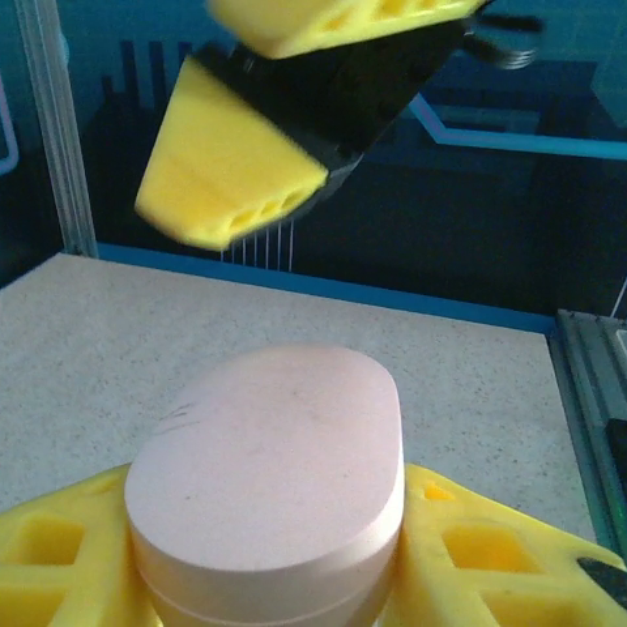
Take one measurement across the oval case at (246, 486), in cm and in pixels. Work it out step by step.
True span ~ 3.7 cm
Edges: (126, 486), (404, 486)
Apparent span = 404 - 126 = 278 px
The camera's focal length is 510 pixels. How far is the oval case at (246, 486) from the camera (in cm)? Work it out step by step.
Depth = focal length * true span / apparent span = 510 * 3.7 / 278 = 6.8 cm
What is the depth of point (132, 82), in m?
0.700
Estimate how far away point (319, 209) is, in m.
0.702
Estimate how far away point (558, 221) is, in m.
0.608
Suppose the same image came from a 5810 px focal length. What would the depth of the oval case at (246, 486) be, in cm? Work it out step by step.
Depth = focal length * true span / apparent span = 5810 * 3.7 / 278 = 77.3 cm
